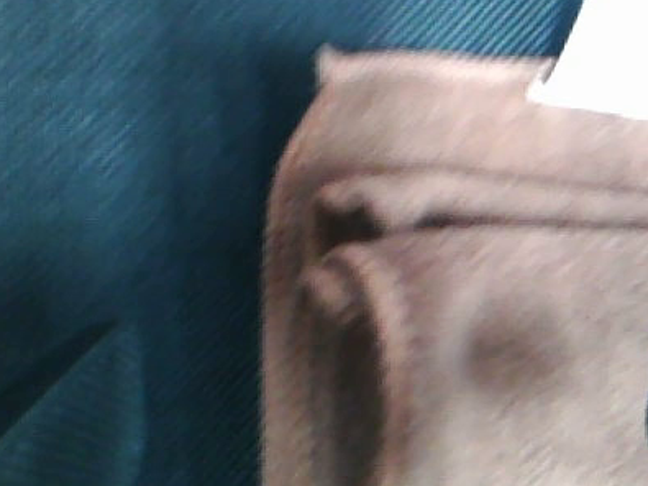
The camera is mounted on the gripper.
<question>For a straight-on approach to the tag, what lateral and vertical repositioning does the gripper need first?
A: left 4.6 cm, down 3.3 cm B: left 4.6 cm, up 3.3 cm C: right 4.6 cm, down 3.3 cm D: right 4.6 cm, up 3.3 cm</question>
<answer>D</answer>
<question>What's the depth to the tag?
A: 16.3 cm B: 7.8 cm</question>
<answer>A</answer>
